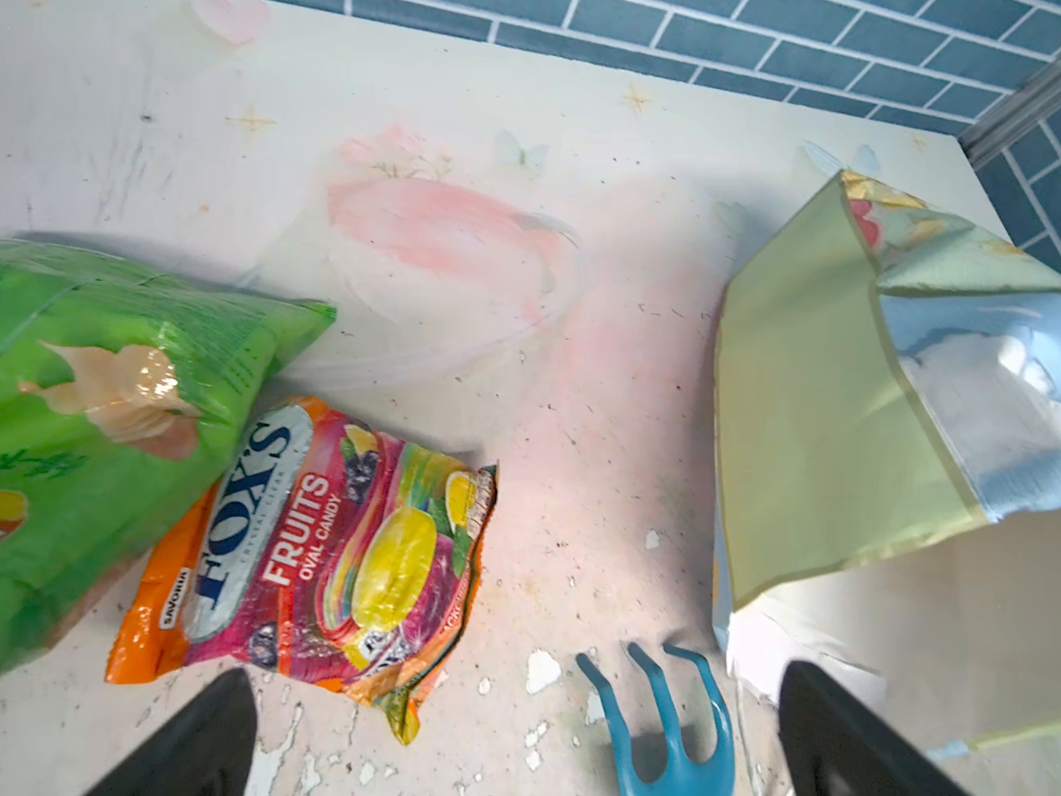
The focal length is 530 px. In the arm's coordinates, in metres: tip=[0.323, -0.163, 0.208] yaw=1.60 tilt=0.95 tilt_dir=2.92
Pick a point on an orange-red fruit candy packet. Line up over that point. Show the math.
Orange-red fruit candy packet: at (334, 551)
Going straight down, the gripper lands at: (392, 670)
Gap right in the picture ≈ -0.029 m
Gap up in the picture ≈ 0.043 m
Picture right, in the arm's axes = (cos(yaw), sin(yaw)) = (cos(1.60), sin(1.60)) = (-0.029, 1.000)
Picture up, in the arm's axes = (-sin(yaw), cos(yaw)) = (-1.000, -0.029)
Move = gap right · picture right + gap up · picture up = -0.029 · (-0.029, 1.000) + 0.043 · (-1.000, -0.029) = (-0.042, -0.030) m
New position = tip + move = (0.323, -0.163) + (-0.042, -0.030) = (0.281, -0.193) m
Distance to move = √((-0.042)² + (-0.030)²) = 0.052 m
Lined up already (within 0.02 m)? 0.052 ≥ 0.02, so no
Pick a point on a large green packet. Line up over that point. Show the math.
Large green packet: at (21, 388)
Going straight down, the gripper lands at: (392, 670)
Gap right in the picture ≈ -0.133 m
Gap up in the picture ≈ 0.080 m
Picture right, in the arm's axes = (cos(yaw), sin(yaw)) = (cos(1.60), sin(1.60)) = (-0.029, 1.000)
Picture up, in the arm's axes = (-sin(yaw), cos(yaw)) = (-1.000, -0.029)
Move = gap right · picture right + gap up · picture up = -0.133 · (-0.029, 1.000) + 0.080 · (-1.000, -0.029) = (-0.076, -0.135) m
New position = tip + move = (0.323, -0.163) + (-0.076, -0.135) = (0.247, -0.298) m
Distance to move = √((-0.076)² + (-0.135)²) = 0.155 m
Lined up already (within 0.02 m)? 0.155 ≥ 0.02, so no
